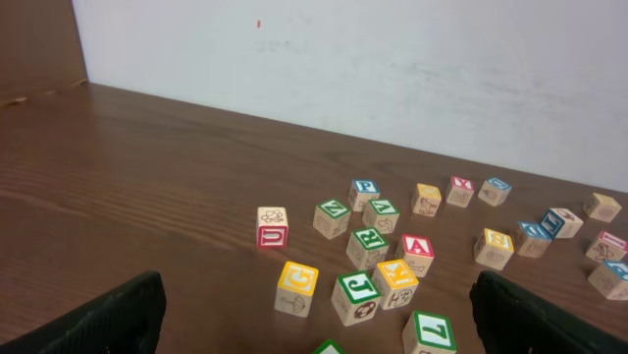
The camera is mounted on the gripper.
quick check: the green-framed cube at (367,246) left or right of the tool tip
Tell me briefly. My answer: right.
Please estimate how far the green-framed cube at (367,246) lies ahead of the gripper tips along its pointing axis. Tell me briefly. Still 0.182 meters.
